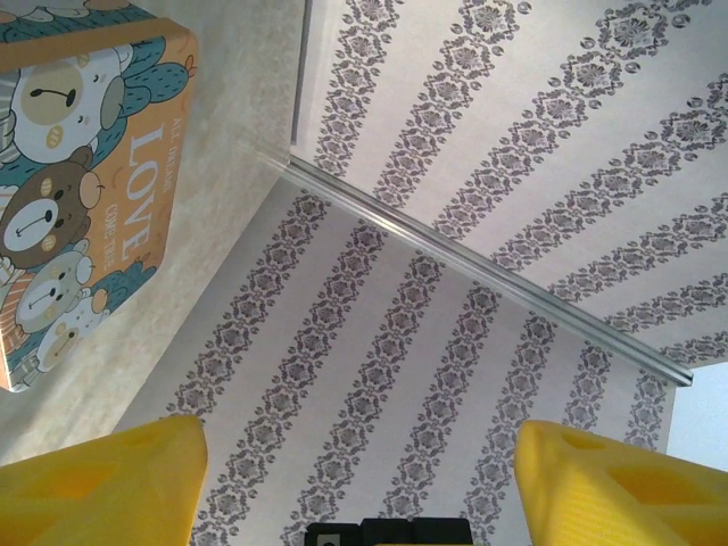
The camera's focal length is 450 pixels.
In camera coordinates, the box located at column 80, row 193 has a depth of 0.197 meters.
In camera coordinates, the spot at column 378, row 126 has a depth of 0.733 meters.
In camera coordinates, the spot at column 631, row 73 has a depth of 0.484 meters.
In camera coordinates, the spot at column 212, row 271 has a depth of 0.735 meters.
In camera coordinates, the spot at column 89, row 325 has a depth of 0.265 meters.
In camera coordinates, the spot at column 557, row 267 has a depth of 0.842 meters.
